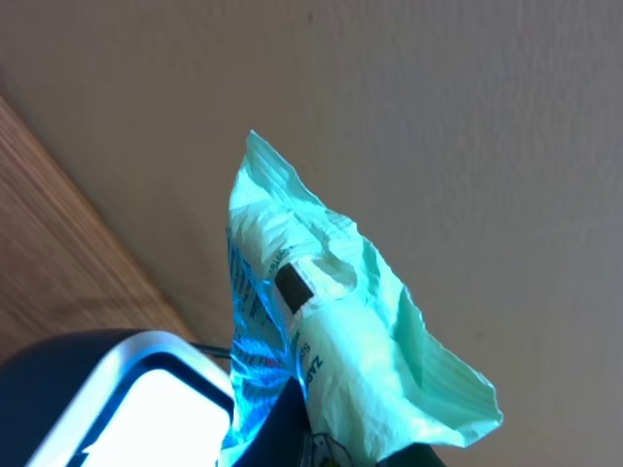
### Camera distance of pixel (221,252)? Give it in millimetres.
268

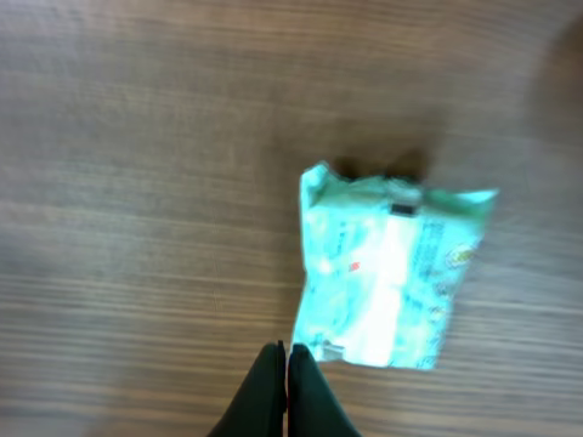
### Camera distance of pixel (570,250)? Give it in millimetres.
203

